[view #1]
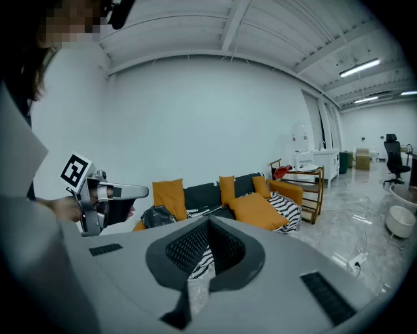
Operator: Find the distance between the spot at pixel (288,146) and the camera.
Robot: Roughly 148cm from the viewpoint.
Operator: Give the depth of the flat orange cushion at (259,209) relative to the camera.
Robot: Around 78cm.
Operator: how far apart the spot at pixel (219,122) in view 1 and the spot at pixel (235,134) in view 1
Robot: That's roughly 28cm.
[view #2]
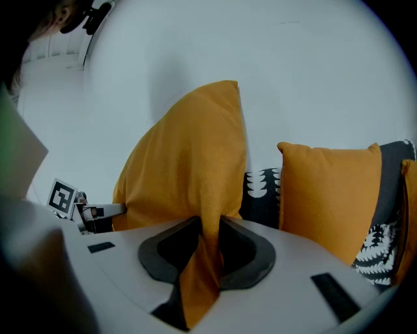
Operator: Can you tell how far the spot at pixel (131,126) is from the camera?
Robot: Around 41cm.
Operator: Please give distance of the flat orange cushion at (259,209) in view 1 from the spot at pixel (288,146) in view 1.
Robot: About 142cm, straight-line.
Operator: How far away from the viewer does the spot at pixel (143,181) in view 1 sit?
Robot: 115cm or so.
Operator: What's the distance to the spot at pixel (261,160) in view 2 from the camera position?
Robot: I'd estimate 24cm.
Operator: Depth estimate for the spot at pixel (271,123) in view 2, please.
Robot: That's 20cm.
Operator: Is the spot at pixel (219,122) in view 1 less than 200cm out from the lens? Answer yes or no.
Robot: Yes.
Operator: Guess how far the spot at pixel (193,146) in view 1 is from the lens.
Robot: Roughly 125cm.
